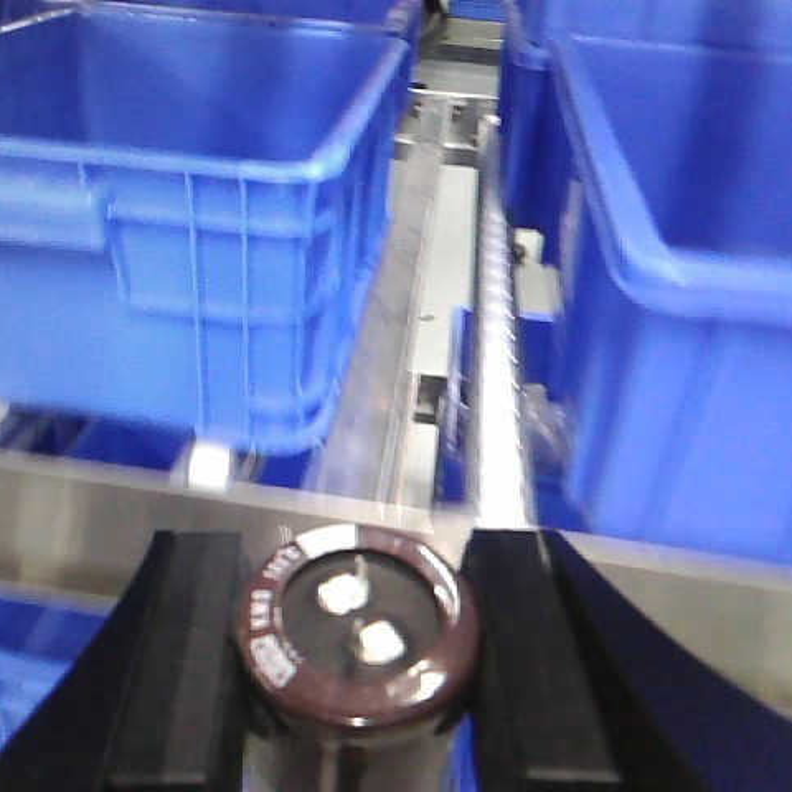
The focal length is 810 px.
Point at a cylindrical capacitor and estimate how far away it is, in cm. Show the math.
Position in the image: (357, 622)
Opposite edges: (243, 658), (476, 658)
Size in pixels = 476 - 243 = 233 px
True size ≈ 2.5 cm
Depth = focal length × true size / size in pixels = 810 × 2.5 / 233 = 8.7 cm
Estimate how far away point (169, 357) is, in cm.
44.3
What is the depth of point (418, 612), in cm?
9.4
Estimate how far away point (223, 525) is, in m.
0.417
